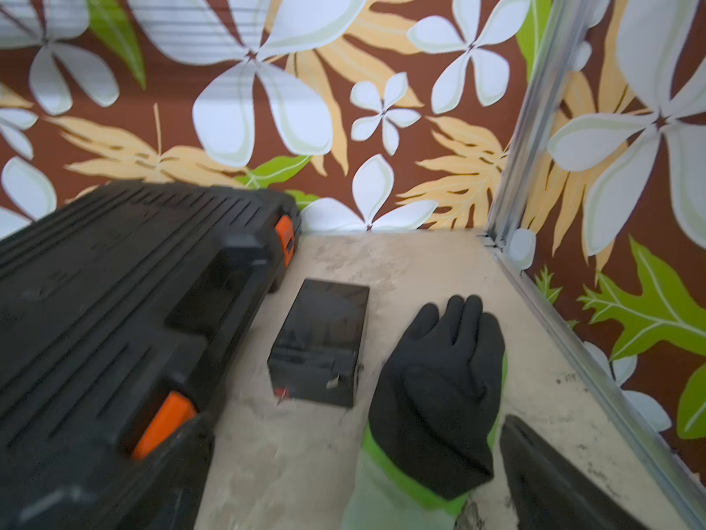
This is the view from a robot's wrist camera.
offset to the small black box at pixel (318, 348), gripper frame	0.026 m left, 0.074 m down and 0.121 m forward.
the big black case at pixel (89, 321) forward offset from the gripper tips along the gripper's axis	0.113 m.
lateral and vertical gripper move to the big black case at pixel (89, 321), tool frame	0.192 m left and 0.044 m down.
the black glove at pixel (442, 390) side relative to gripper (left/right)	Right.
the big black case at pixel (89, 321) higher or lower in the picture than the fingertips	Higher.
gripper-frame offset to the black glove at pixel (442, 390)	0.072 m right, 0.103 m down and 0.109 m forward.
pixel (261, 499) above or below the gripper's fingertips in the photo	Below.
